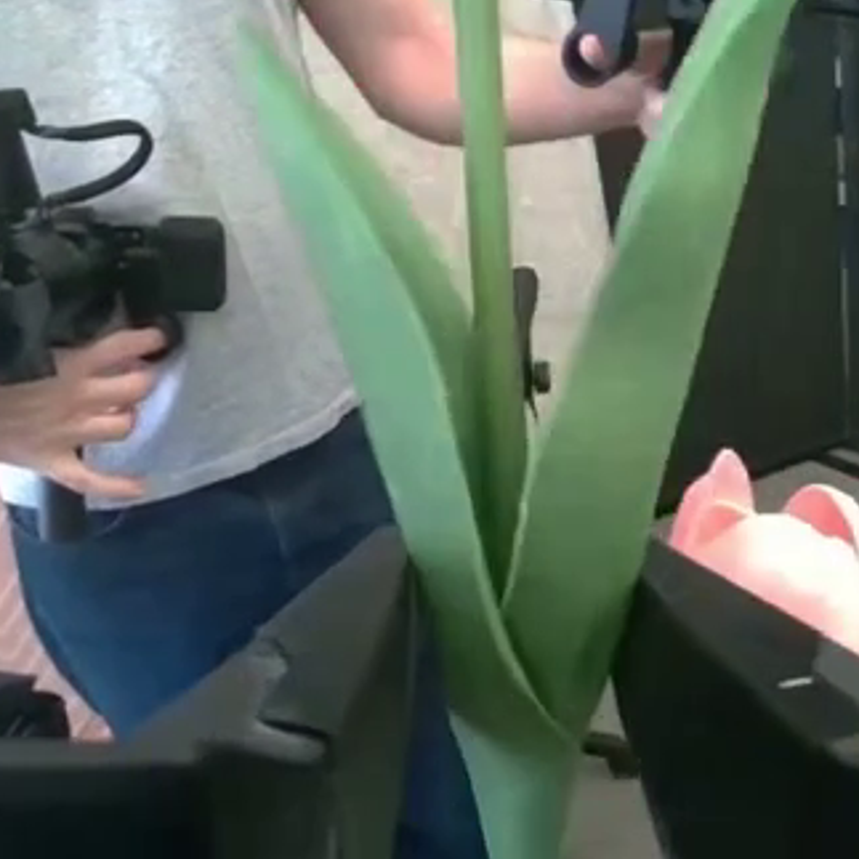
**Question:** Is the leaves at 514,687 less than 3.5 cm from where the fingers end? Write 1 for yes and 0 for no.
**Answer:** 1

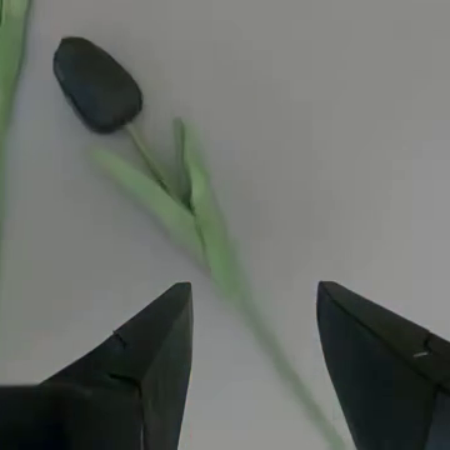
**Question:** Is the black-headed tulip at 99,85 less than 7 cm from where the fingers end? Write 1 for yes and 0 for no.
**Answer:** 0

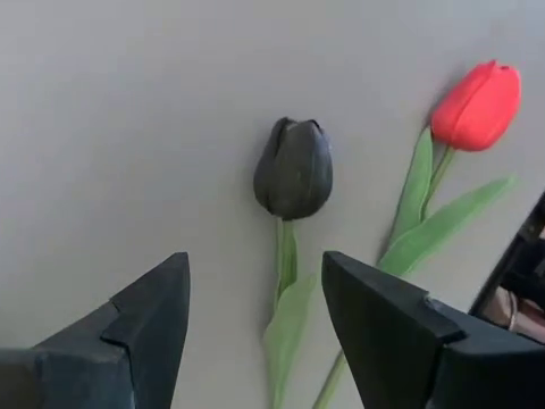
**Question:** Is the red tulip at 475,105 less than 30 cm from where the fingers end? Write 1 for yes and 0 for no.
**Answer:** 1

